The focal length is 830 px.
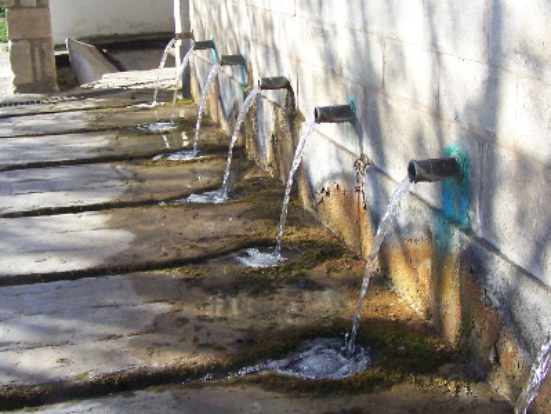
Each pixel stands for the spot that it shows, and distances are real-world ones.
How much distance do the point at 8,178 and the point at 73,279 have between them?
1.88 meters

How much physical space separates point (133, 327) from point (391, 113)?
130 centimetres

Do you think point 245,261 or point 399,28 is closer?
point 399,28

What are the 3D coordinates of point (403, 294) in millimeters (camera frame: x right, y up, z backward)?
(504, -342, -3269)

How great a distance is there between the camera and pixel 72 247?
13.2ft

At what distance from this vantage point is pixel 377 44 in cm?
334

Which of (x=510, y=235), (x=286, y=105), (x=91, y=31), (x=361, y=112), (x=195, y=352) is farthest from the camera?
(x=91, y=31)

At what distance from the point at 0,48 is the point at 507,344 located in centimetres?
1677

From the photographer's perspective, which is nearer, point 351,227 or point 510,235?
point 510,235

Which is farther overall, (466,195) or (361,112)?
(361,112)

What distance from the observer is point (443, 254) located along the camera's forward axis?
289cm

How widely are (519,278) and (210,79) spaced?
4299 millimetres

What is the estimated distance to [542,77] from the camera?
2.21 m

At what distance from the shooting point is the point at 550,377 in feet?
7.48

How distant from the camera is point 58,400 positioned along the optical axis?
2.69 metres

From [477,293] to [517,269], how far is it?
26 centimetres

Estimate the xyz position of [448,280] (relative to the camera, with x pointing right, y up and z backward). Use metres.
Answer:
(0.60, -0.25, -2.88)

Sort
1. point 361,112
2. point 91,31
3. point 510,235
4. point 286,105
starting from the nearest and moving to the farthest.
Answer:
point 510,235 < point 361,112 < point 286,105 < point 91,31

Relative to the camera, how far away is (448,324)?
290 centimetres

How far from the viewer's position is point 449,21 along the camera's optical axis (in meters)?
2.71

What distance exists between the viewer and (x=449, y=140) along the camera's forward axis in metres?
2.80

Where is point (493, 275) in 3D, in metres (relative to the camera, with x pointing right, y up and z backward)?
(0.67, -0.21, -2.56)

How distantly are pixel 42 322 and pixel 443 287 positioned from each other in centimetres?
153
